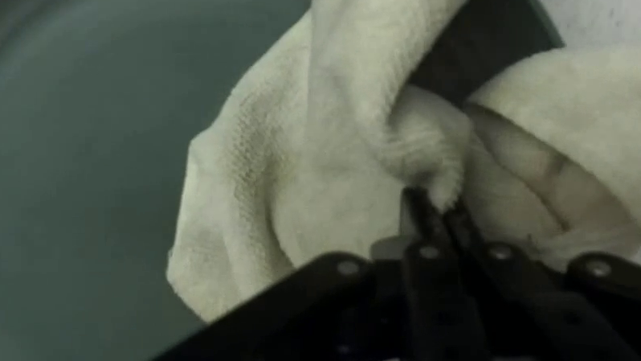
Input: From where this photo was taken, how far away is the plate at (x=67, y=166)?
Output: 8.2 in
Input: So how far away from us is pixel (x=182, y=126) in this picture?
Output: 8.2 in
Input: please estimate depth for pixel (x=20, y=24)
Output: 7.4 in
Input: Estimate depth: pixel (x=182, y=132).
Output: 8.2 in
